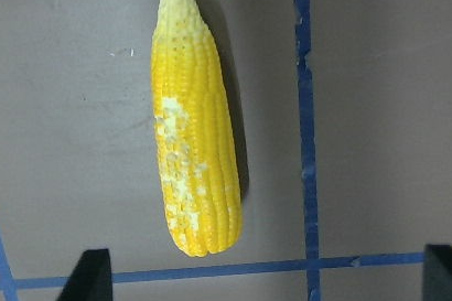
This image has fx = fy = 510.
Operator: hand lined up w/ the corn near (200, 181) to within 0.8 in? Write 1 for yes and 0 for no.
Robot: 0
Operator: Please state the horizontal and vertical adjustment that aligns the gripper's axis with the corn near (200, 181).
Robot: 28 mm to the left / 25 mm down.
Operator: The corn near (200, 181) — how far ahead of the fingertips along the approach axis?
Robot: Roughly 153 mm.
